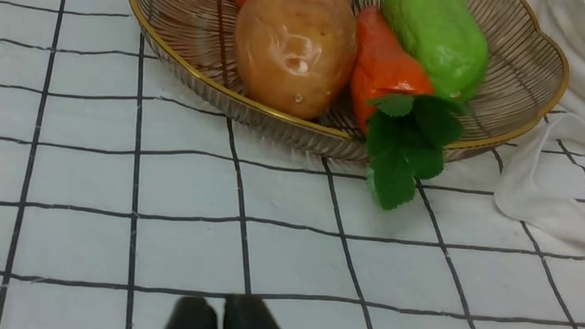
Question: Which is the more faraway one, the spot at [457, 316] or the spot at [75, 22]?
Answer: The spot at [75, 22]

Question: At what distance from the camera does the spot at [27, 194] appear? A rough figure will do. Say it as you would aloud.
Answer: Eleven inches

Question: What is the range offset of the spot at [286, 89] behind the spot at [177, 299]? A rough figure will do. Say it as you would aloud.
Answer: Three inches

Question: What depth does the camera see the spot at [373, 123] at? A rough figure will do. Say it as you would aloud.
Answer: Thirteen inches

